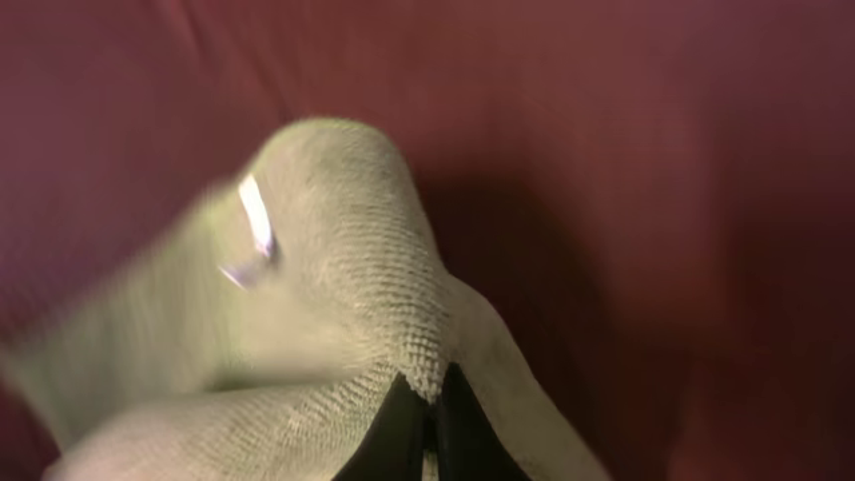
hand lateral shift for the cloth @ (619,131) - right by 87 mm
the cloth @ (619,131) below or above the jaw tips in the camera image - above
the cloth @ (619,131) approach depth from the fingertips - 125 mm
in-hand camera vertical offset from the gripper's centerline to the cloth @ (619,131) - up by 34 mm
